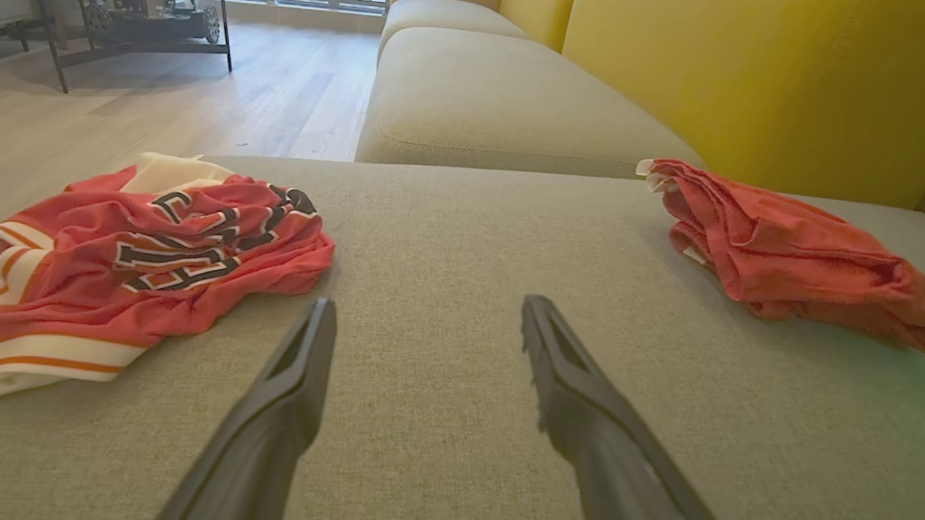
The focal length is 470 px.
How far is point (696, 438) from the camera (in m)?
0.240
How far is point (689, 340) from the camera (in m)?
0.294
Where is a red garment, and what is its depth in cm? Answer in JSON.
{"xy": [800, 262], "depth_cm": 28.4}
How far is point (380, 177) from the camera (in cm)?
46.2
